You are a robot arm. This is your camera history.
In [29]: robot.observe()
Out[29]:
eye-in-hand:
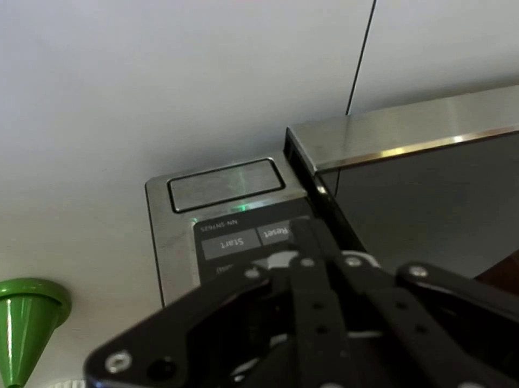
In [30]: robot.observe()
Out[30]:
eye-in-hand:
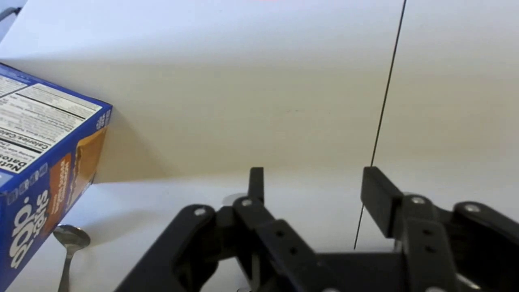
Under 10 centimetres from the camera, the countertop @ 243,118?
No

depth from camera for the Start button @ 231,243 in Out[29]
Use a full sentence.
The distance between the camera and the Start button @ 231,243 in Out[29] comes out to 20.1 centimetres.

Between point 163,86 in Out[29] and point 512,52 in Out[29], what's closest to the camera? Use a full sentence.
Comparing point 163,86 in Out[29] with point 512,52 in Out[29], the nearer to the camera is point 163,86 in Out[29].

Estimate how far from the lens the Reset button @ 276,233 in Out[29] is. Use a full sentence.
The Reset button @ 276,233 in Out[29] lies at roughly 20.6 centimetres from the camera.

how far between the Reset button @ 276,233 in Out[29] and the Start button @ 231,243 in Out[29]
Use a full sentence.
The estimated distance from the Start button @ 231,243 in Out[29] to the Reset button @ 276,233 in Out[29] is 2.4 centimetres.

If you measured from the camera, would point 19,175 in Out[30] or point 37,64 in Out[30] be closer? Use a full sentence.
Comparing point 19,175 in Out[30] with point 37,64 in Out[30], the nearer to the camera is point 19,175 in Out[30].

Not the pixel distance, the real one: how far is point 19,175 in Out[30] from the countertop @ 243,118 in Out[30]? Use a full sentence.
Measured point to point, point 19,175 in Out[30] and the countertop @ 243,118 in Out[30] are 16.8 centimetres apart.

